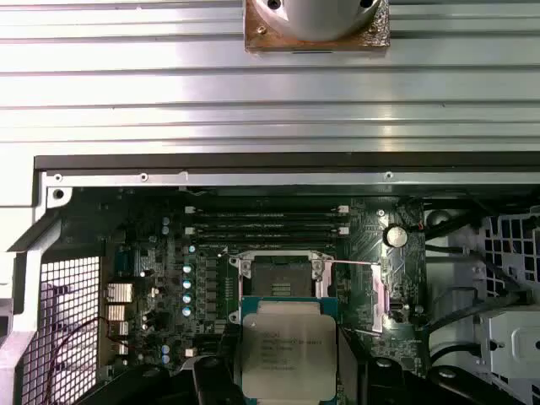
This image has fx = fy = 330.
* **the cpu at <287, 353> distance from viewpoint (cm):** 15
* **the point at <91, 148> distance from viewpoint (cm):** 37
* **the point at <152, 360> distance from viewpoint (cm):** 32
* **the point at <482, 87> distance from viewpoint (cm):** 36
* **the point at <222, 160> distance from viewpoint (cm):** 19
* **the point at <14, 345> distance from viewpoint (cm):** 20
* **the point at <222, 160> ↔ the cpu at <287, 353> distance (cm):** 10
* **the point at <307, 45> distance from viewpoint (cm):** 36
